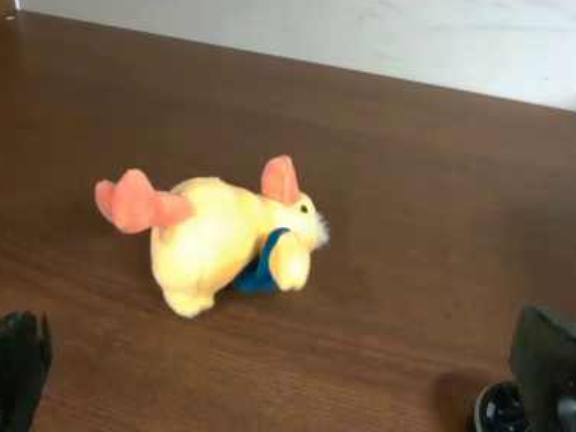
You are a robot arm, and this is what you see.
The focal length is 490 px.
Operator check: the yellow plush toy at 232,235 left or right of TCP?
Going by the photo, left.
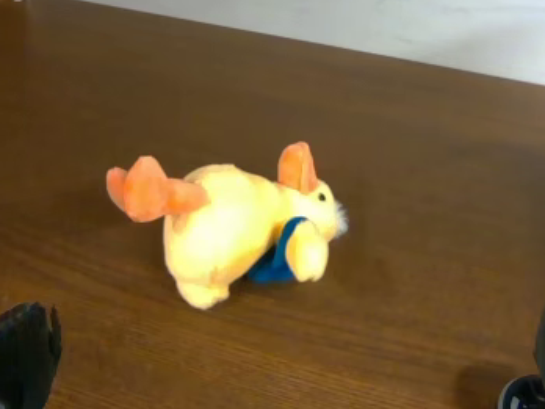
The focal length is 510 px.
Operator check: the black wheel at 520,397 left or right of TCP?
Going by the photo, right.
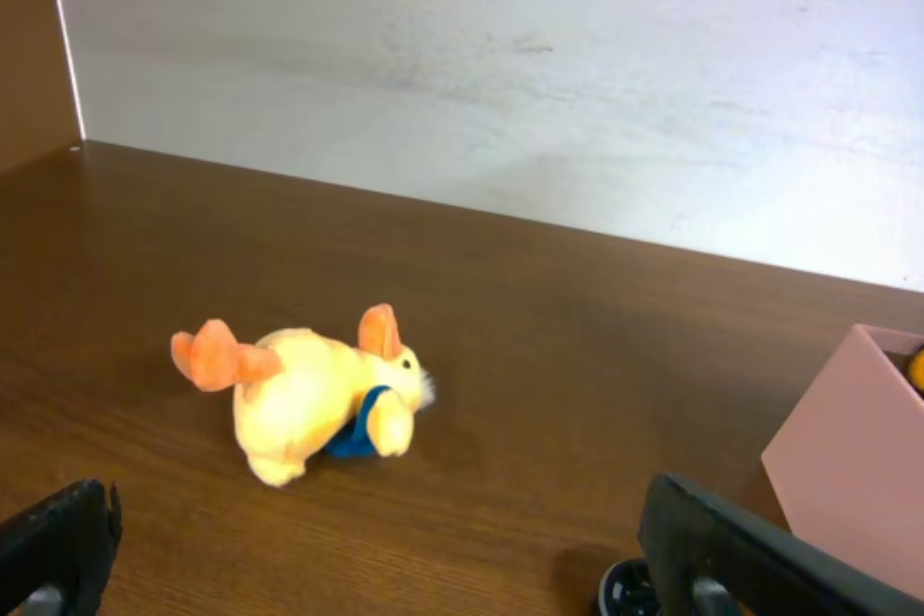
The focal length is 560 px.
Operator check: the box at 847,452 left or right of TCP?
Going by the photo, right.
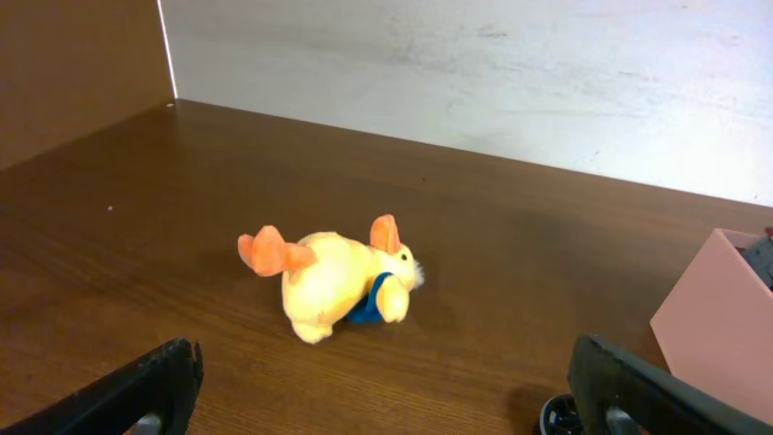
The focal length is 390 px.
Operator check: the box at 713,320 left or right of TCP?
Going by the photo, right.
